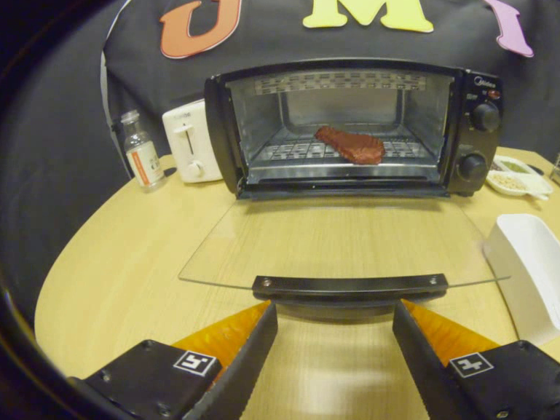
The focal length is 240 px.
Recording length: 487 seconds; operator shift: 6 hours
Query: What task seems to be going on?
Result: Cooking meat in a toaster oven
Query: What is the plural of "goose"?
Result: Geese
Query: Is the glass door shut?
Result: No, it's open.
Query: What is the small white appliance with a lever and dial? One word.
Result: Toaster
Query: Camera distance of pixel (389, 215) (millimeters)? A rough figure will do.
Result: 255
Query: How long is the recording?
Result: 487 seconds
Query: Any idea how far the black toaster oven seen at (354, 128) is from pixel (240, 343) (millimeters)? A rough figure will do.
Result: 453
